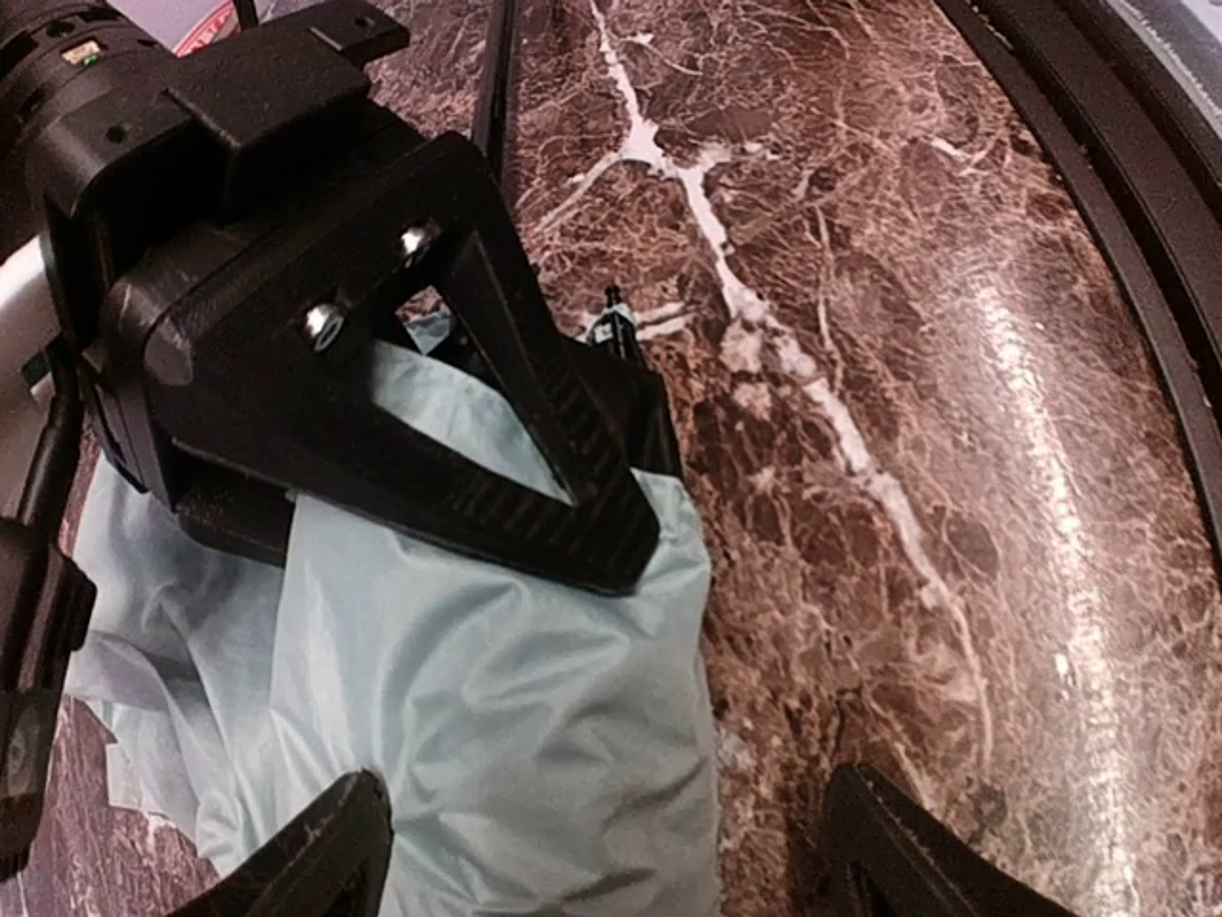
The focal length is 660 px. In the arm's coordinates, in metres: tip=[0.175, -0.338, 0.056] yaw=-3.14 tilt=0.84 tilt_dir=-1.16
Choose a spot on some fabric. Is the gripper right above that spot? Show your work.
Fabric: pixel (478, 728)
Spot straight below the gripper: (610, 808)
Error right in the picture ~ -0.015 m
Error up in the picture ~ 0.013 m
Picture right, in the arm's axes = (cos(yaw), sin(yaw)) = (cos(-3.14), sin(-3.14)) = (-1.000, -0.002)
Picture up, in the arm's axes = (-sin(yaw), cos(yaw)) = (0.002, -1.000)
Move = error right * picture right + error up * picture up = -0.015 * (-1.000, -0.002) + 0.013 * (0.002, -1.000) = (0.015, -0.013) m
New position = tip + move = (0.175, -0.338) + (0.015, -0.013) = (0.190, -0.351) m
Distance to move = sqrt(0.015**2 + (-0.013)**2) = 0.01985 m
Lined up (within 0.02 m)? 0.01985 < 0.02, so yes
